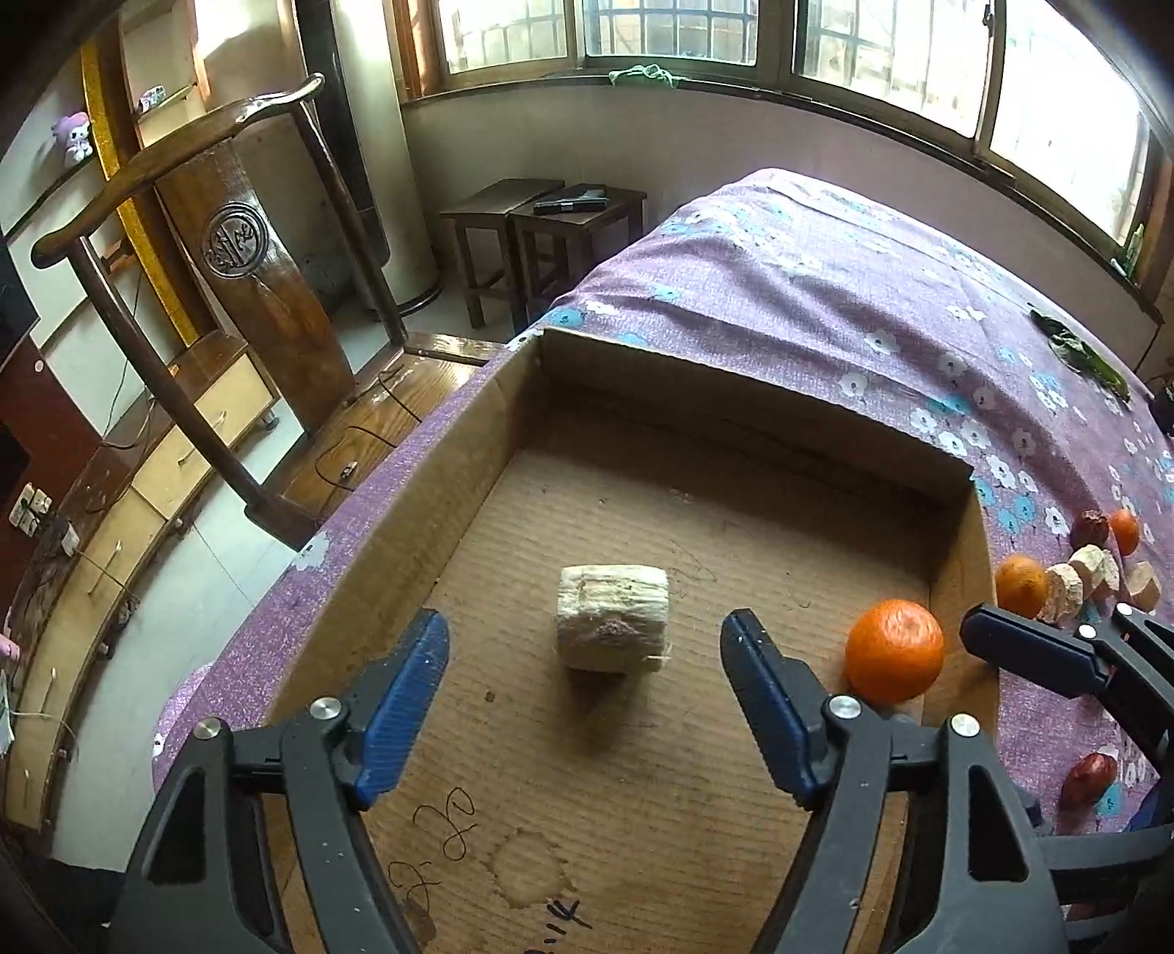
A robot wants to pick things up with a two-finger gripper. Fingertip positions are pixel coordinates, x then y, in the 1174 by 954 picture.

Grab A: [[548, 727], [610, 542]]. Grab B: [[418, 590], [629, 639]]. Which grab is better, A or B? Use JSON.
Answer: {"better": "A", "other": "finger_hits_object"}

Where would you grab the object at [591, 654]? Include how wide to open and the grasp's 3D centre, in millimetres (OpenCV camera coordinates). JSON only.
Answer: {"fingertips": [[528, 633], [687, 636]], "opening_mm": 50, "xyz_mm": [7, 44, 137]}

